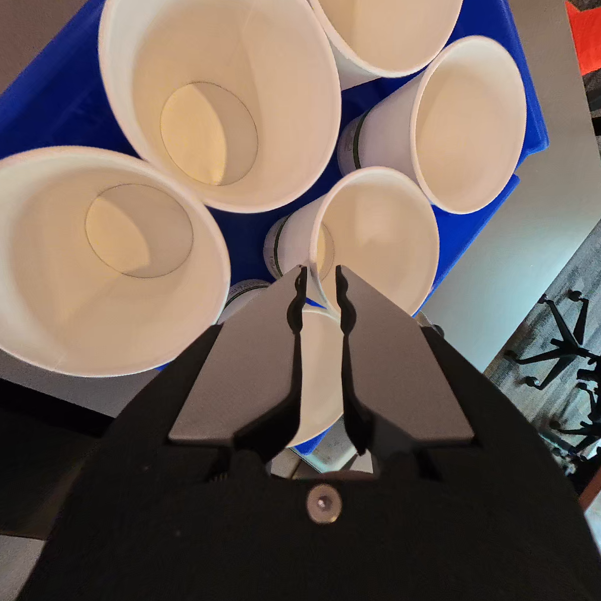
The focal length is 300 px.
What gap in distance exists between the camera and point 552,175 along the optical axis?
1.162 ft

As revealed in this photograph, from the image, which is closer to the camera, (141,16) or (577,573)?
(577,573)

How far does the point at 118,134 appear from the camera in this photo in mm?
174

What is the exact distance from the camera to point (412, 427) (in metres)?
0.064

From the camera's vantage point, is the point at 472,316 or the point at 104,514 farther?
the point at 472,316

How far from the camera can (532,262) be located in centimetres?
39.1

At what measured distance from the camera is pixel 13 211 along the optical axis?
12.3 centimetres

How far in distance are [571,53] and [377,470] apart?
48.3 centimetres

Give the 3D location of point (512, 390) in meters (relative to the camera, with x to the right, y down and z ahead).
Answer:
(1.414, 0.592, 1.882)

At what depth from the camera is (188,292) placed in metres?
0.177

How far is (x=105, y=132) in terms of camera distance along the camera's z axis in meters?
0.161

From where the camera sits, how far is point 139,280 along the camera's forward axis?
0.712 ft

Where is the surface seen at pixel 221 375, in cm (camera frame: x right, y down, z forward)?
(-2.0, 1.9, 8.0)

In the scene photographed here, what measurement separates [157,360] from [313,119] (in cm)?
13.2

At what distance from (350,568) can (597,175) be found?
1.890 ft

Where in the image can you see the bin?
(61, 106)

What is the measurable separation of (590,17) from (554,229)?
1.395 metres

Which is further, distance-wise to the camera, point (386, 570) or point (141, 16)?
point (141, 16)
